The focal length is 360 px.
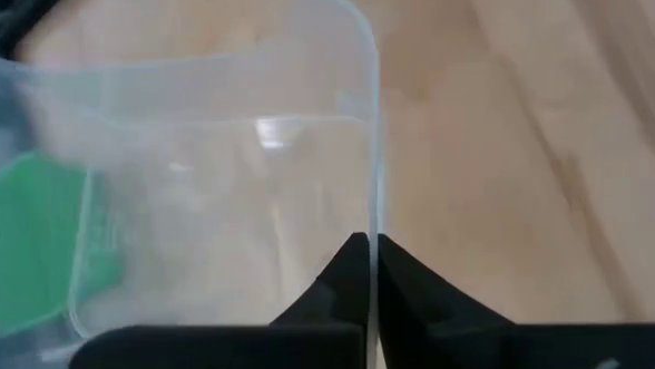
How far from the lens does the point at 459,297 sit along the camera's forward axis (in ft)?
0.213

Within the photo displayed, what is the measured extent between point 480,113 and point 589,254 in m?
0.102

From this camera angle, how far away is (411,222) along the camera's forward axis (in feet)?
0.794

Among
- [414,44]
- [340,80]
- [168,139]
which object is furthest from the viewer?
[168,139]

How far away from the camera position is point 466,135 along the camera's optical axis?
0.743 feet

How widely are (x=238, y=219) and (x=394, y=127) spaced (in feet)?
0.499

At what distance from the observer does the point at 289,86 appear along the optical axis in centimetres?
28.8

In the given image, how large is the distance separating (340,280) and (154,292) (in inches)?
13.28

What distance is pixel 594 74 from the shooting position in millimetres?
195

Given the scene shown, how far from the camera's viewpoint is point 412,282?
0.232 ft

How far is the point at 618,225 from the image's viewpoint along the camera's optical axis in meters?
0.190

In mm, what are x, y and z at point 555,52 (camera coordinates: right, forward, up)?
(133, 204, 77)

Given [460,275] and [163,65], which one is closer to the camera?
[460,275]

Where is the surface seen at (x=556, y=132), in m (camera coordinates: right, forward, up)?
(0.133, 0.204, 0.030)

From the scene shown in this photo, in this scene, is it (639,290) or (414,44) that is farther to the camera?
(414,44)

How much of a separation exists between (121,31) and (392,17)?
0.962 ft

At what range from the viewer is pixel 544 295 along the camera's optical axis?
0.206 metres

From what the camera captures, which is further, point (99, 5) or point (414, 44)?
point (99, 5)

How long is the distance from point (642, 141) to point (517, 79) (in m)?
0.072

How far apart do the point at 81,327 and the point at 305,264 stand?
0.259 meters

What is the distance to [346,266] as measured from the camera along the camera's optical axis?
7.8cm

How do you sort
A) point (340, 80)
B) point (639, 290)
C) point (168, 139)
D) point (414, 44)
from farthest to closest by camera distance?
point (168, 139), point (340, 80), point (414, 44), point (639, 290)

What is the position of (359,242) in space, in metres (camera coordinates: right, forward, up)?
(0.008, 0.094, -0.015)
